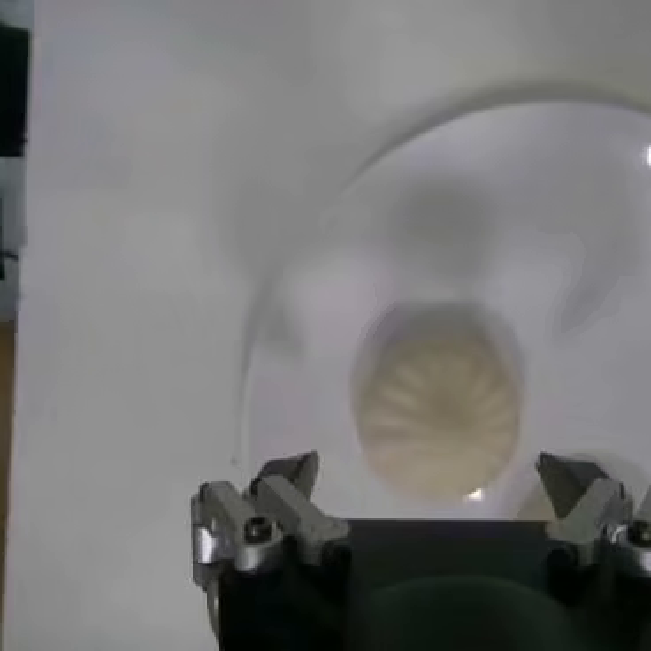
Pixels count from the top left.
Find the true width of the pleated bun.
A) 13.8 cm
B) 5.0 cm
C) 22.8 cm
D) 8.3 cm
D)
